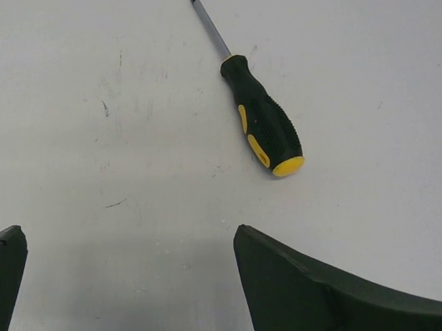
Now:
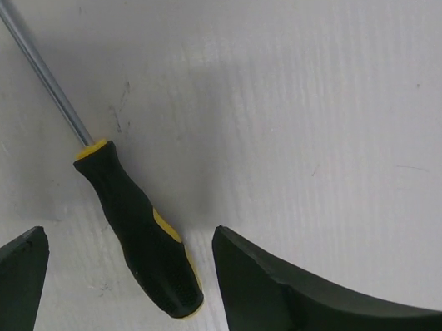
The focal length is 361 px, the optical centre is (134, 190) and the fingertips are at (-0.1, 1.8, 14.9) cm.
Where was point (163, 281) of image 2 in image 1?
[275, 126]
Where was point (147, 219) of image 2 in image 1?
[260, 98]
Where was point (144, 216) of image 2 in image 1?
[258, 97]
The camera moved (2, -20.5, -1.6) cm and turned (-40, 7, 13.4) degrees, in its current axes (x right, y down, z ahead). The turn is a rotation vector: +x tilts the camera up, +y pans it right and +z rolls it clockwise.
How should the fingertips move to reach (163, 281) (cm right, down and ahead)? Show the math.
Match in image 1: (275, 126)
Lens distortion: small
Corrected for the turn = (275, 126) rotated by (40, -7, -13.4) degrees = (221, -277)
Shift in y = -277 - 281 = -558 px
Pixels from centre = -277 - 190 = -467 px
Depth = (focal length · move down - pixels from centre · move ahead) / shift = (361 · (-20.5) - (-467) · (-1.6)) / (-558) = (-7400.5 - 747.2) / (-558) = -8147.7 / (-558) = 14.6 cm
Right of the camera = (x - centre x) · depth / focal length = (163 - 134) · 14.6 / 361 = 1.2 cm
Down from the camera = (y - centre y) · depth / focal length = (281 - 190) · 14.6 / 361 = 3.7 cm
Offset = (right, down, depth) - fingertips = (1.2, 3.7, 14.6) - (-0.1, 1.8, 14.9) = (1.3, 1.9, -0.3) cm
Between the fingers? yes
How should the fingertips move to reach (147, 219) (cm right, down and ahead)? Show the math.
Match in image 1: (260, 98)
Lens distortion: small
Corrected for the turn = (260, 98) rotated by (40, -7, -13.4) degrees = (196, -345)
Shift in y = -345 - 219 = -564 px
Pixels from centre = -345 - 190 = -535 px
Depth = (focal length · move down - pixels from centre · move ahead) / shift = (361 · (-20.5) - (-535) · (-1.6)) / (-564) = (-7400.5 - 856) / (-564) = -8256.5 / (-564) = 14.6 cm
Right of the camera = (x - centre x) · depth / focal length = (147 - 134) · 14.6 / 361 = 0.5 cm
Down from the camera = (y - centre y) · depth / focal length = (219 - 190) · 14.6 / 361 = 1.2 cm
Offset = (right, down, depth) - fingertips = (0.5, 1.2, 14.6) - (-0.1, 1.8, 14.9) = (0.6, -0.6, -0.3) cm
Between the fingers? yes
